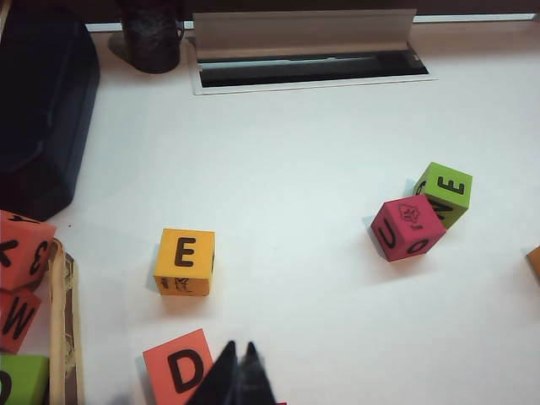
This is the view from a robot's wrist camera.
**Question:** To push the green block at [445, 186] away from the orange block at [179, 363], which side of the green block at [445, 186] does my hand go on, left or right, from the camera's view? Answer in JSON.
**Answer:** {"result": "left"}

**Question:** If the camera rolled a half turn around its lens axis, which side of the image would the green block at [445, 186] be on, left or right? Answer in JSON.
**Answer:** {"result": "left"}

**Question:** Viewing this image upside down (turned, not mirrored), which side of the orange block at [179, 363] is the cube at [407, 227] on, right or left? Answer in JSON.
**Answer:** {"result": "left"}

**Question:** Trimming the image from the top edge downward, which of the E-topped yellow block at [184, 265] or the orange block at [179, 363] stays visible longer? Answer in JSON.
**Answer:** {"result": "the orange block"}

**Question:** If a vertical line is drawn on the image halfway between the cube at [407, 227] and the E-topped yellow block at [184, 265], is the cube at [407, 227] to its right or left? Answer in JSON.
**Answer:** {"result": "right"}

